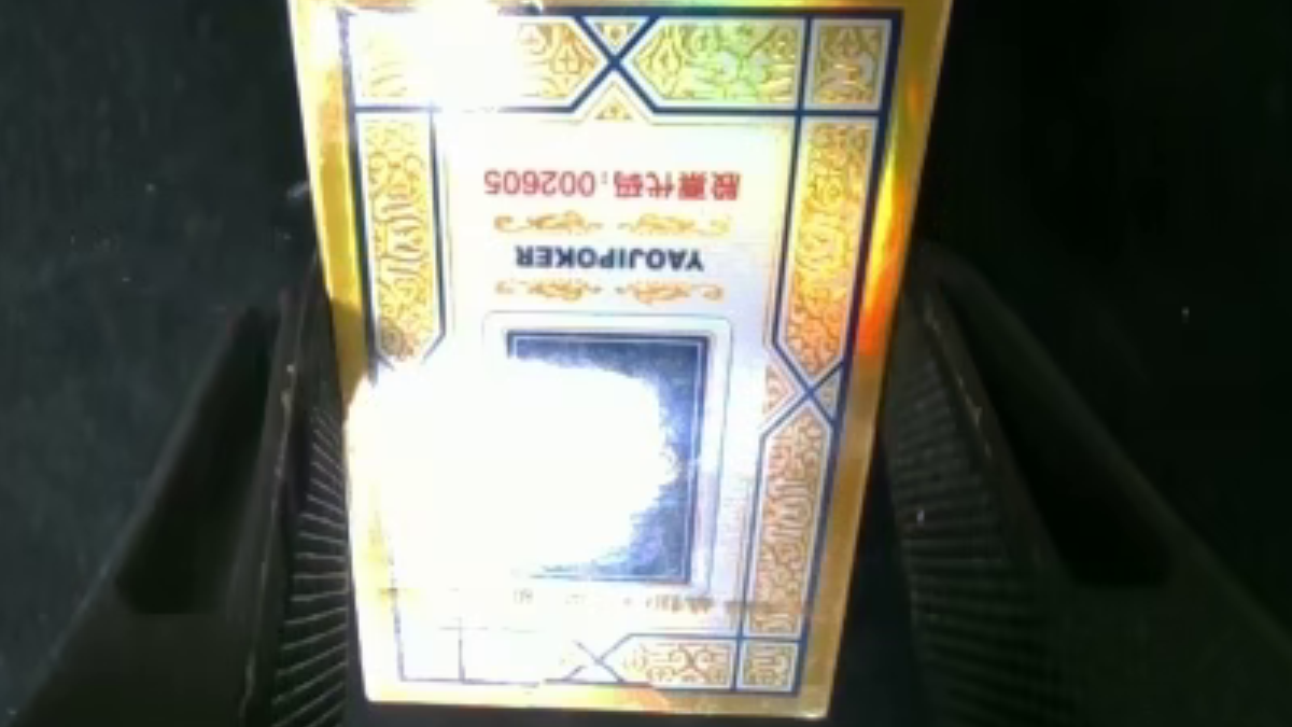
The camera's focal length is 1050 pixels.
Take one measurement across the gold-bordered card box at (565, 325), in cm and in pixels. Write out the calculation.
Actual size ≈ 5.6 cm
Edges: (335, 322), (888, 330)
Apparent size = sqrt((888 - 335)^2 + (330 - 322)^2) = 553 px
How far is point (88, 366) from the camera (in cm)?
13.6
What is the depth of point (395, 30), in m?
0.09
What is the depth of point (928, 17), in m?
0.09
